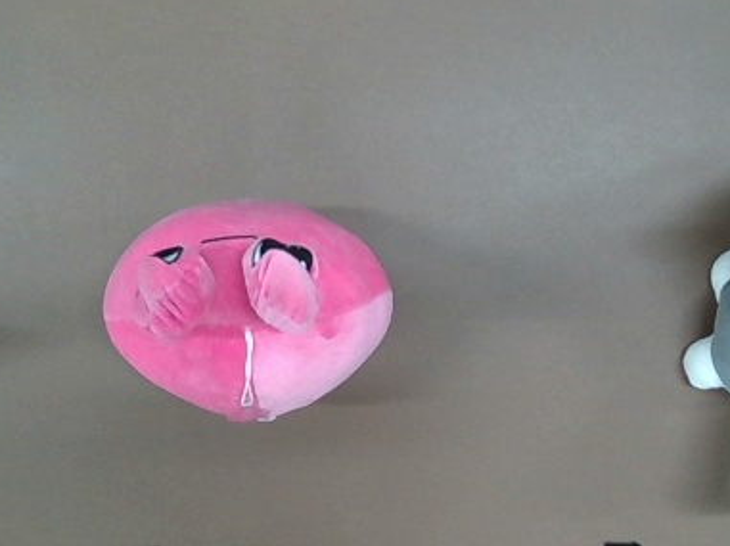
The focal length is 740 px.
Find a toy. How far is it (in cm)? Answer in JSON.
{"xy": [244, 303], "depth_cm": 42.5}
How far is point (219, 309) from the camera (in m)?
0.426
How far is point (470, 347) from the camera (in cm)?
58.9
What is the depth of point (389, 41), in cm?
56.3
